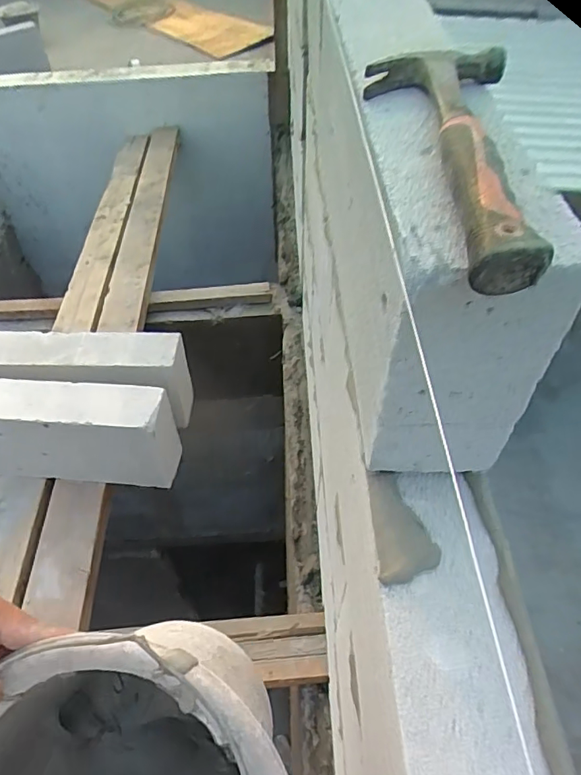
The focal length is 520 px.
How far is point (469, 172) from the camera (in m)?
0.31
